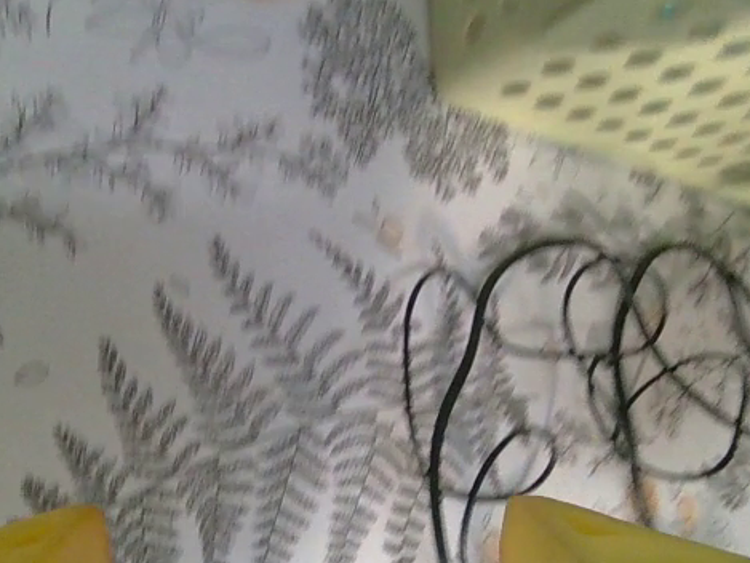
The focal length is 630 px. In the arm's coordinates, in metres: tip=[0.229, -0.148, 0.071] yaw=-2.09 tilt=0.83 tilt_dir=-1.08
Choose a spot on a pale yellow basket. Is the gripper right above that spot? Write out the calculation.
Pale yellow basket: pixel (602, 35)
Spot straight below the gripper: (180, 505)
Error right in the image ≈ 0.087 m
Error up in the image ≈ 0.112 m
Image right, in the arm's axes = (cos(yaw), sin(yaw)) = (cos(-2.09), sin(-2.09)) = (-0.496, -0.868)
Image up, in the arm's axes = (-sin(yaw), cos(yaw)) = (0.868, -0.496)
Move = error right × image right + error up × image up = 0.087 × (-0.496, -0.868) + 0.112 × (0.868, -0.496) = (0.054, -0.131) m
New position = tip + move = (0.229, -0.148) + (0.054, -0.131) = (0.283, -0.279) m
Length of the move = √(0.054² + (-0.131)²) = 0.142 m
Lined up (within 0.02 m)? 0.142 ≥ 0.02, so no
